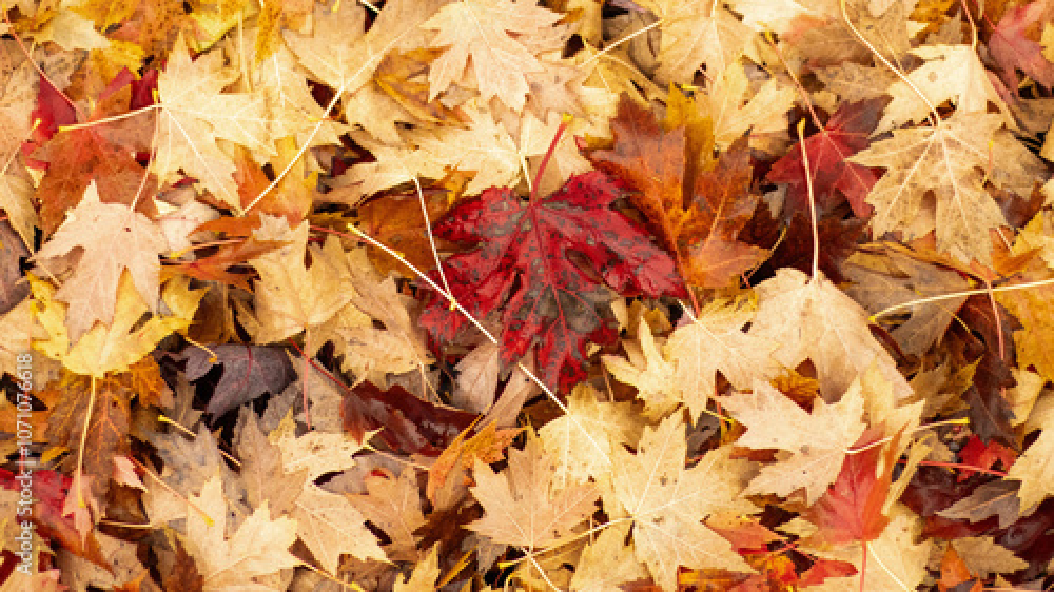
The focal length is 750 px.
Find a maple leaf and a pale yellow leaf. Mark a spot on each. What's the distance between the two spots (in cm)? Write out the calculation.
Maple leaf: pixel (547, 270), depth ≈ 30.9 cm
Pale yellow leaf: pixel (949, 182), depth ≈ 32.3 cm
Offset across the image ≈ 17.8 cm
Depth offset = 32.3 − 30.9 = 1.4 cm
Total distance = √(offset across the image² + depth offset²) = √(17.8² + 1.4²) = 17.9 cm
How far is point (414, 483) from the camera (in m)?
0.327
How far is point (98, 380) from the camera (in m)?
0.319
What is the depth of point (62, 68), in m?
0.319
